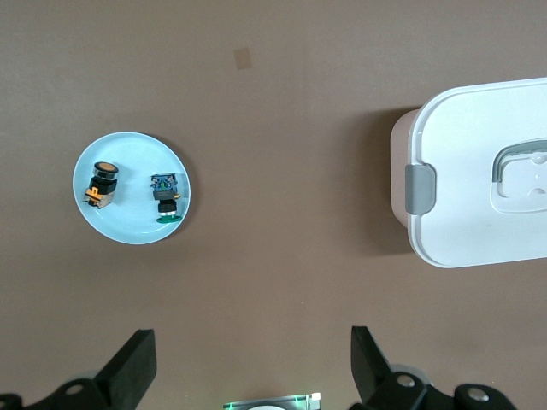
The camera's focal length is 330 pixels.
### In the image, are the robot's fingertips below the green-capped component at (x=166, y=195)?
yes

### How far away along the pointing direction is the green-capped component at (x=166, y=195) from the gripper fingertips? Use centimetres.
36.4

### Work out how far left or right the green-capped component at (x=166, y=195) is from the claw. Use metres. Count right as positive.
-0.164

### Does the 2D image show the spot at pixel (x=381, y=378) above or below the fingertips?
below

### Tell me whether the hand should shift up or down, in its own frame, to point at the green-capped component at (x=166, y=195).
up

